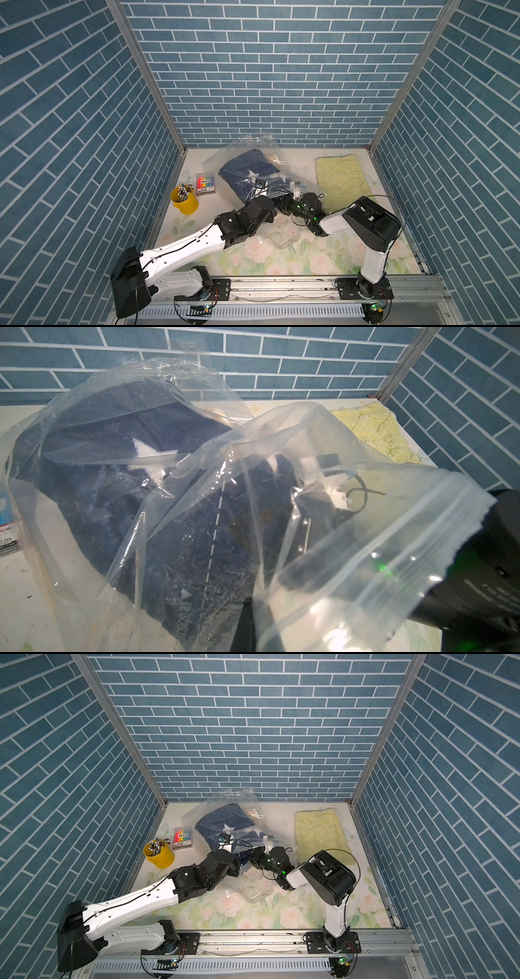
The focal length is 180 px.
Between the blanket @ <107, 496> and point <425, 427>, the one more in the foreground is the blanket @ <107, 496>.
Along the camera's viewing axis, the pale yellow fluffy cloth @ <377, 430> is 0.523 meters out.
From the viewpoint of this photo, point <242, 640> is 0.071 meters away.
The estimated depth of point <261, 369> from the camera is 0.477 meters.
